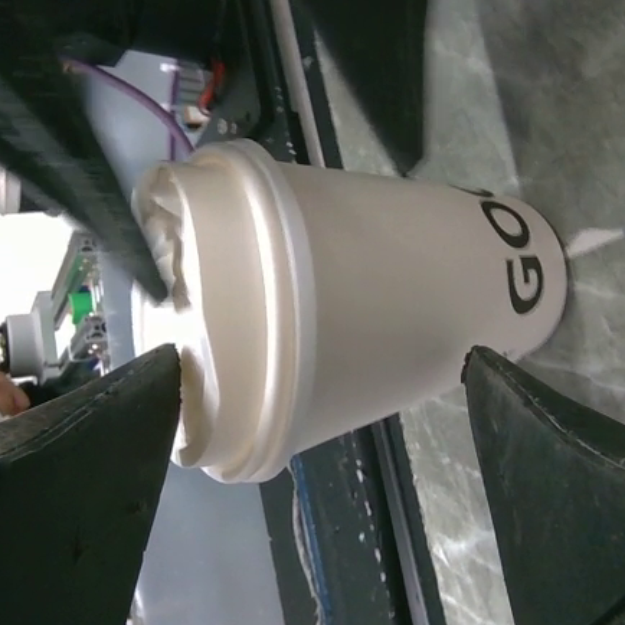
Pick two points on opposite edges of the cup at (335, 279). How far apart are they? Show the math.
Actual size ≈ 13.4 cm
Edges: (136, 347), (536, 212)
Apparent size = √((536 - 136)² + (347 - 212)²) = 422 px
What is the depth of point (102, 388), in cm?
10.9
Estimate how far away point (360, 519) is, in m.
0.291
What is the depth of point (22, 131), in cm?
11.1
